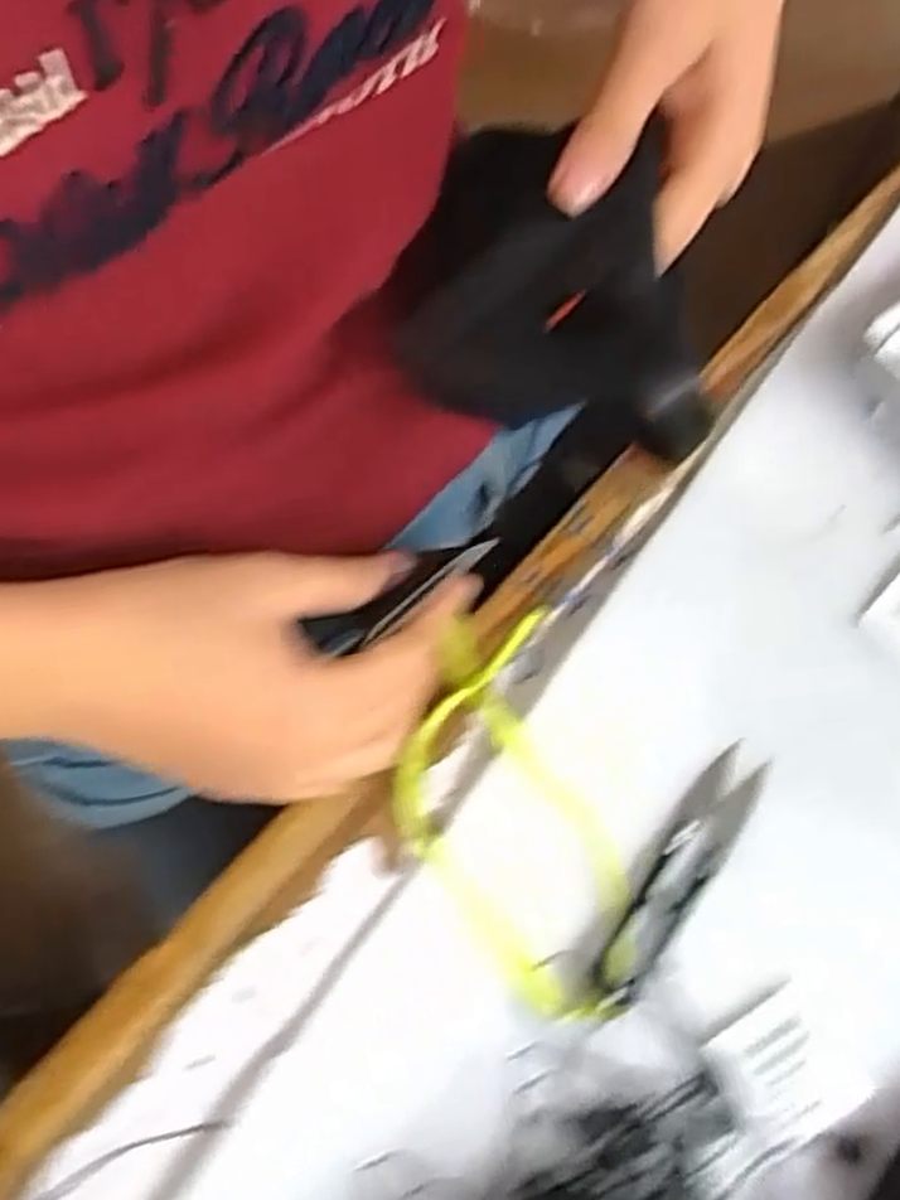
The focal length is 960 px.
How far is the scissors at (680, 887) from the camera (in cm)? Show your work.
Opposite edges: (739, 751), (590, 983)
Real size across the view ≈ 9.8 cm
Size in the image = √((739 - 590)² + (983 - 751)²) = 276 px
Depth = focal length × real size / size in the image = 960 × 9.8 / 276 = 34.1 cm
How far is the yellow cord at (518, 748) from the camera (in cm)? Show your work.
Opposite edges: (453, 621), (572, 1019)
Real size across the view ≈ 14.9 cm
Size in the image = √((572 - 453)² + (1019 - 621)²) = 415 px
Depth = focal length × real size / size in the image = 960 × 14.9 / 415 = 34.5 cm
